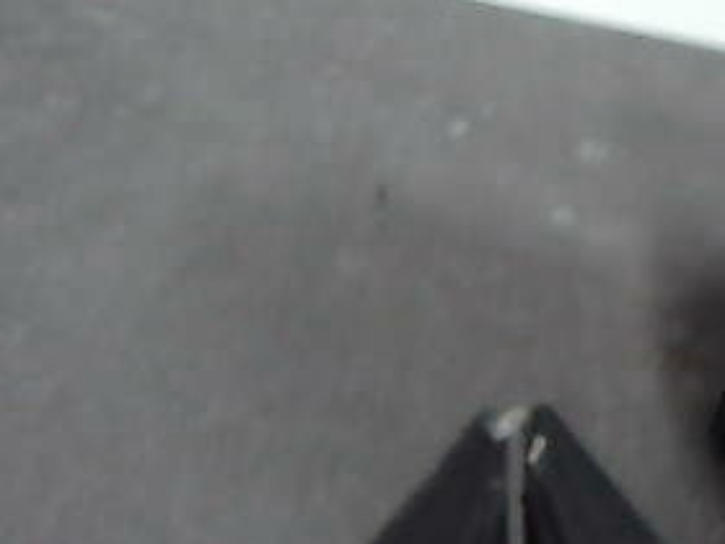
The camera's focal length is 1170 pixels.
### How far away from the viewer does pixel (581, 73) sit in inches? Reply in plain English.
I'd say 25.5 inches.

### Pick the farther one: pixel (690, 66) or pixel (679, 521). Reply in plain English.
I think pixel (690, 66).

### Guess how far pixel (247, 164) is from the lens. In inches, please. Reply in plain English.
That's 19.5 inches.

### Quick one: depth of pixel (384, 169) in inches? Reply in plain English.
20.1 inches or so.

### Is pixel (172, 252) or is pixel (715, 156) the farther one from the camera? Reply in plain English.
My answer is pixel (715, 156).

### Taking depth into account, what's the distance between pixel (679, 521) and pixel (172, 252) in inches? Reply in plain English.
Around 7.8 inches, point to point.

